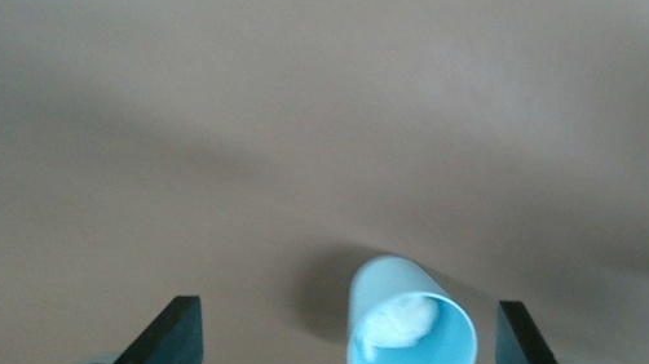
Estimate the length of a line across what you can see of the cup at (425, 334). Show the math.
Physical size ≈ 7.6 cm
Endpoints: (347, 331), (477, 337)
Size in pixels = √((477 - 347)² + (337 - 331)²) = 130 px
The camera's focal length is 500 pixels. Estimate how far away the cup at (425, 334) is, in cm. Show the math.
Depth = focal length × physical size / size in pixels = 500 × 7.6 / 130 = 29.2 cm
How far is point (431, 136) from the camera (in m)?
0.354
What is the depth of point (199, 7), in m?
0.318
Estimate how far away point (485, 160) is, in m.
0.363
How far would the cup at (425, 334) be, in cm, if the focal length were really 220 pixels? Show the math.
Depth = focal length × physical size / size in pixels = 220 × 7.6 / 130 = 12.9 cm
